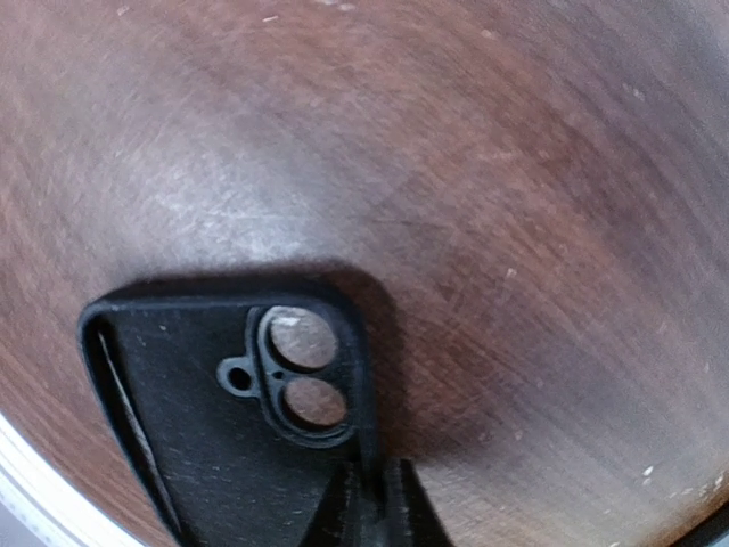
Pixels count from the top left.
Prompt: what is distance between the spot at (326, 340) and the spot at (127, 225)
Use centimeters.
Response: About 5.7cm.

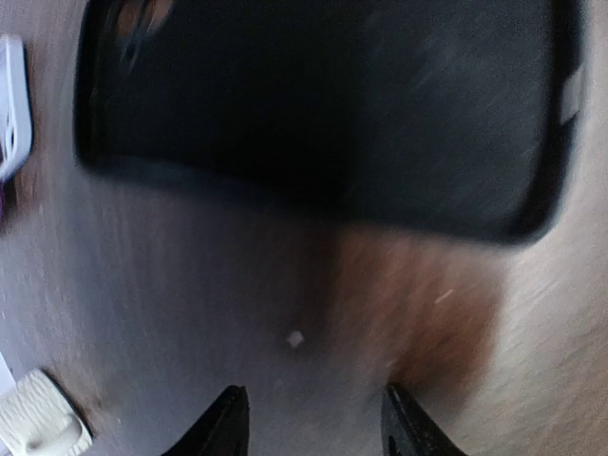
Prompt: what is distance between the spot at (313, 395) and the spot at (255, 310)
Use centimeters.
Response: About 3.8cm.

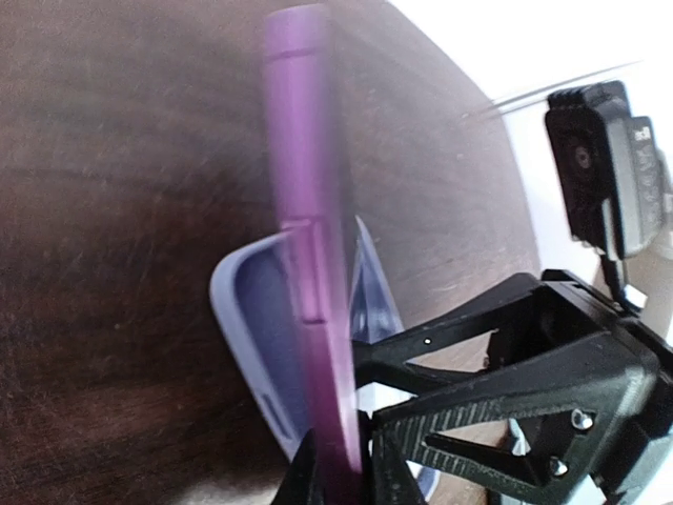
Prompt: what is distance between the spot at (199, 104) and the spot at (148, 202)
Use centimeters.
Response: About 4.3cm.

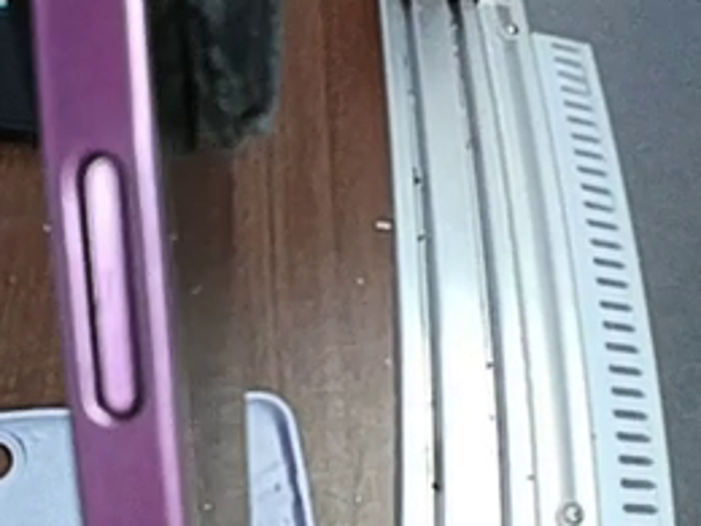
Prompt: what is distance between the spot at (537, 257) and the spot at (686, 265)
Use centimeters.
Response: About 8.8cm.

